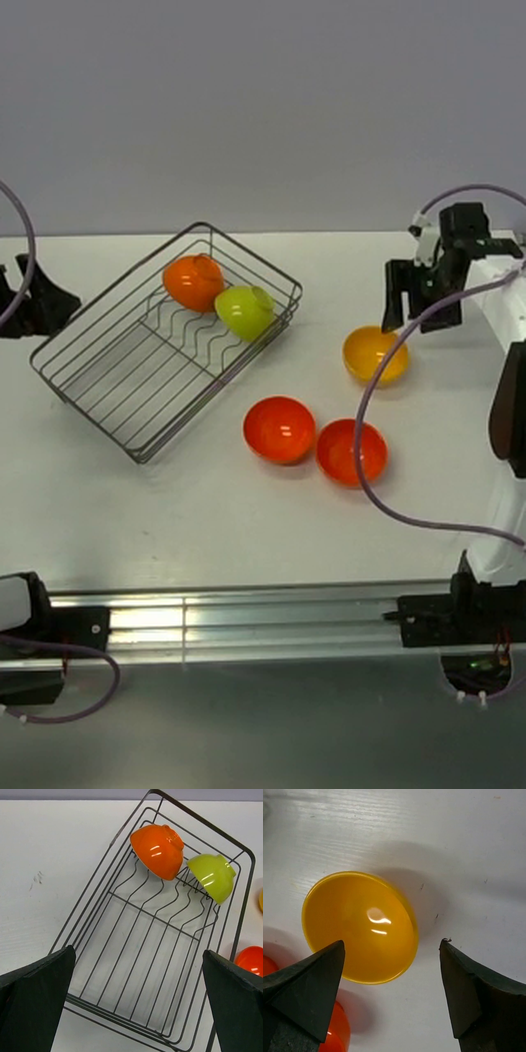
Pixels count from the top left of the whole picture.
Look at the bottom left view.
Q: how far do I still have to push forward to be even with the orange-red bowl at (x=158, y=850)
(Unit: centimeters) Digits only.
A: 26.3
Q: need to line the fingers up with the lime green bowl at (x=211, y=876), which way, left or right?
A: right
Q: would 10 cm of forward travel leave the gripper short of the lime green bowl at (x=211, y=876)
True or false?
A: True
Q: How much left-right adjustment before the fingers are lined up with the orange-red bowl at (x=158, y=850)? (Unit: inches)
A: 0.9 right
